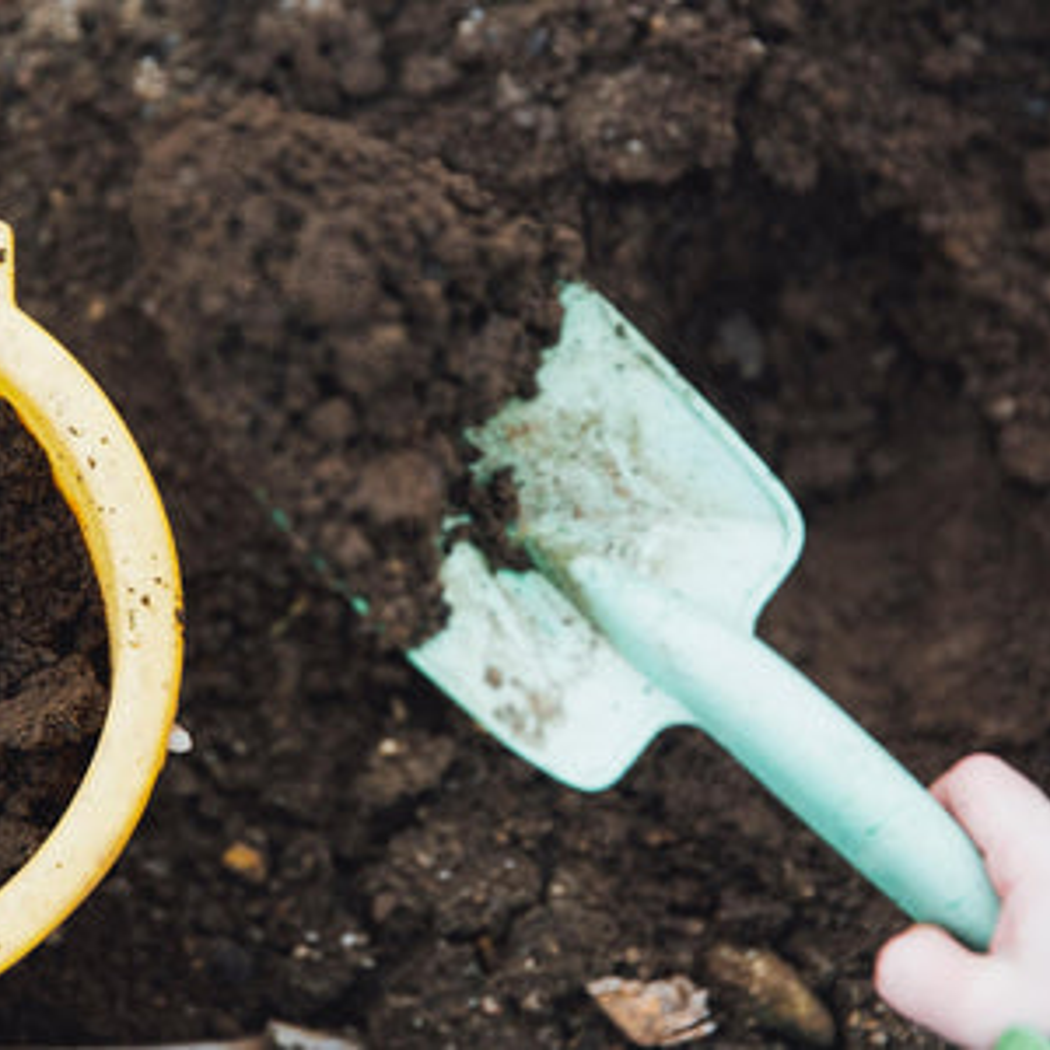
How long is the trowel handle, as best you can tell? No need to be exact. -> 110 millimeters
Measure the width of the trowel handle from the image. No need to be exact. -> 22 millimeters
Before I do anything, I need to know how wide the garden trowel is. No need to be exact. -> 86 millimeters
